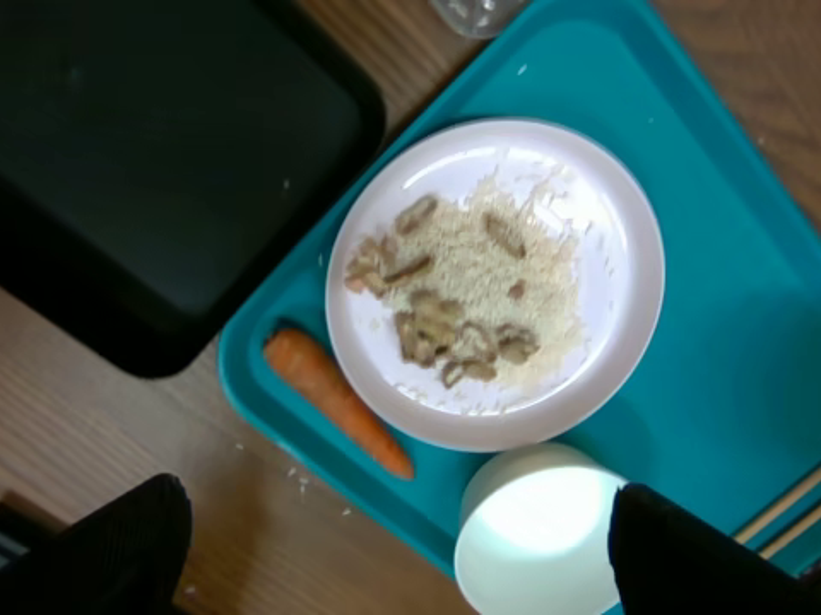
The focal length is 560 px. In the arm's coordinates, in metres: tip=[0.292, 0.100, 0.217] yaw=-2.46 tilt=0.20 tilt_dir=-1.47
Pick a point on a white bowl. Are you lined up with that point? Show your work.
White bowl: pixel (531, 554)
Spot straight below the gripper: (356, 258)
Offset right in the picture ≈ 0.114 m
Offset up in the picture ≈ -0.202 m
Picture right, in the arm's axes = (cos(yaw), sin(yaw)) = (cos(-2.46), sin(-2.46)) = (-0.777, -0.630)
Picture up, in the arm's axes = (-sin(yaw), cos(yaw)) = (0.630, -0.777)
Move = offset right × picture right + offset up × picture up = 0.114 × (-0.777, -0.630) + (-0.202) × (0.630, -0.777) = (-0.216, 0.085) m
New position = tip + move = (0.292, 0.100) + (-0.216, 0.085) = (0.076, 0.185) m
Distance to move = √((-0.216)² + 0.085²) = 0.232 m
Lined up (within 0.02 m)? 0.232 ≥ 0.02, so no
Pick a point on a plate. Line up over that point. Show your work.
Plate: pixel (520, 159)
Spot straight below the gripper: (356, 258)
Offset right in the picture ≈ 0.088 m
Offset up in the picture ≈ 0.052 m
Picture right, in the arm's axes = (cos(yaw), sin(yaw)) = (cos(-2.46), sin(-2.46)) = (-0.777, -0.630)
Picture up, in the arm's axes = (-sin(yaw), cos(yaw)) = (0.630, -0.777)
Move = offset right × picture right + offset up × picture up = 0.088 × (-0.777, -0.630) + 0.052 × (0.630, -0.777) = (-0.036, -0.096) m
New position = tip + move = (0.292, 0.100) + (-0.036, -0.096) = (0.256, 0.004) m
Distance to move = √((-0.036)² + (-0.096)²) = 0.103 m
Lined up before the move (within 0.02 m)? 0.103 ≥ 0.02, so no
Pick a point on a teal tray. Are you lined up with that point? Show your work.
Teal tray: pixel (773, 368)
Spot straight below the gripper: (356, 258)
Offset right in the picture ≈ 0.267 m
Offset up in the picture ≈ -0.074 m
Picture right, in the arm's axes = (cos(yaw), sin(yaw)) = (cos(-2.46), sin(-2.46)) = (-0.777, -0.630)
Picture up, in the arm's axes = (-sin(yaw), cos(yaw)) = (0.630, -0.777)
Move = offset right × picture right + offset up × picture up = 0.267 × (-0.777, -0.630) + (-0.074) × (0.630, -0.777) = (-0.254, -0.111) m
New position = tip + move = (0.292, 0.100) + (-0.254, -0.111) = (0.038, -0.011) m
Distance to move = √((-0.254)² + (-0.111)²) = 0.277 m
Lined up (within 0.02 m)? 0.277 ≥ 0.02, so no
